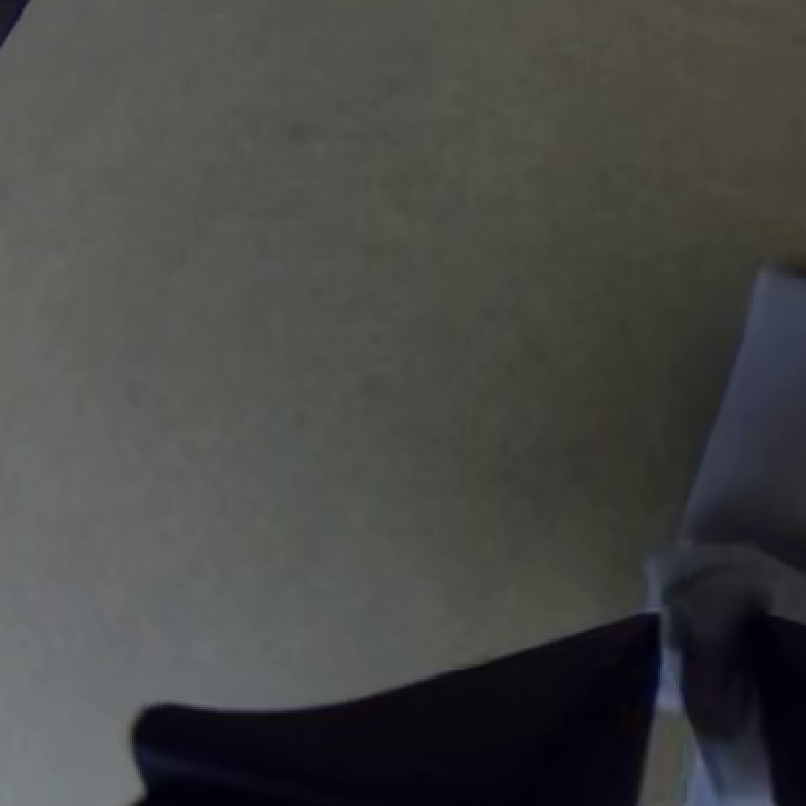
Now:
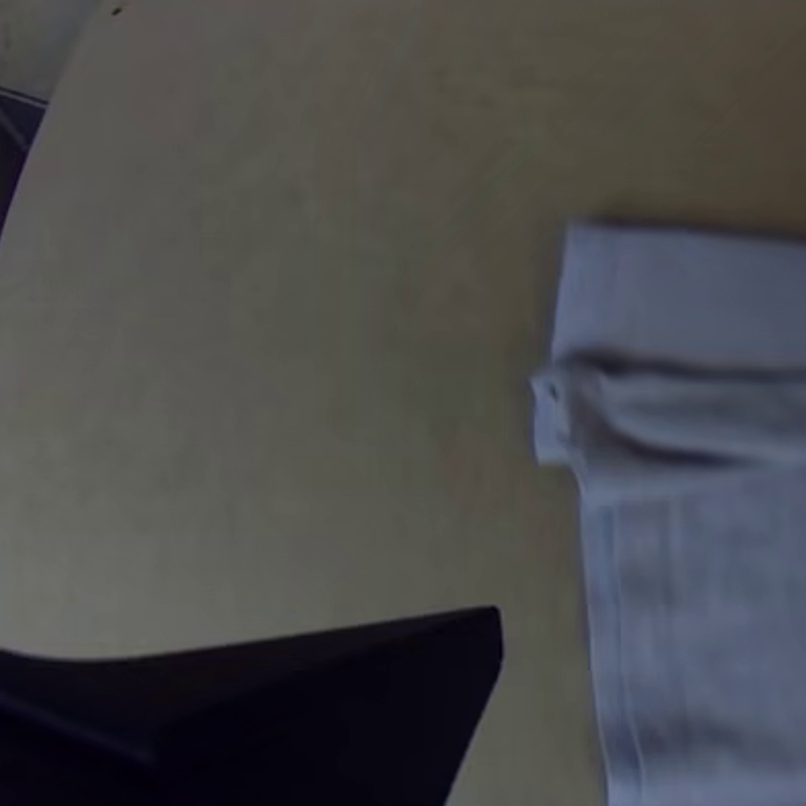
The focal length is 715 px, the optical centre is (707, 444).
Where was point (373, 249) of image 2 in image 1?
[401, 238]
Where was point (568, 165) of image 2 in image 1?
[772, 148]
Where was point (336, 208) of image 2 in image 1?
[358, 153]
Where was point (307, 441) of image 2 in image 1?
[241, 566]
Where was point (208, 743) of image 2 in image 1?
on the gripper
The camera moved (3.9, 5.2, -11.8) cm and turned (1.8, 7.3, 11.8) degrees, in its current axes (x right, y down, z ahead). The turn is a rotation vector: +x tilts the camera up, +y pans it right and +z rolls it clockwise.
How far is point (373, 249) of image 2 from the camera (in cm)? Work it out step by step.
In image 1: (401, 238)
Lens distortion: too large to triangulate
Depth by eye ≈ 25.1 cm
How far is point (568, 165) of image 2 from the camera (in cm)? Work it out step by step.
In image 1: (772, 148)
Lens distortion: too large to triangulate
Depth by eye ≈ 27.7 cm
